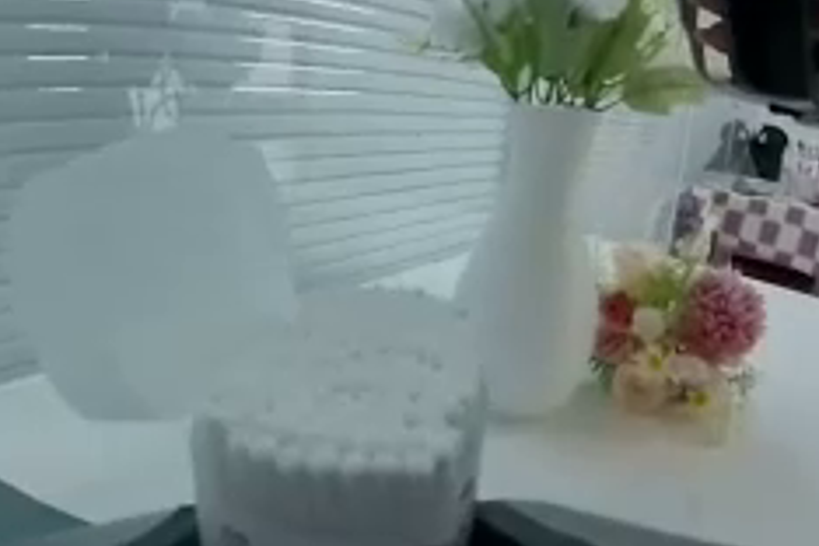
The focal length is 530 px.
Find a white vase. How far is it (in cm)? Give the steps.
Location: (530, 281)
Edges: (471, 258), (590, 260)
Size in pixels = √((590 - 471)² + (260 - 258)²) = 119 px
Physical size ≈ 7.7 cm
Depth = focal length · physical size / size in pixels = 530 · 7.7 / 119 = 34.3 cm
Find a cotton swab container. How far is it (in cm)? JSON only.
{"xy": [334, 449], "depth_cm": 6.6}
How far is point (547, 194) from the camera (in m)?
0.309
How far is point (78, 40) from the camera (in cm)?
33.9
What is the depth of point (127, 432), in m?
0.304
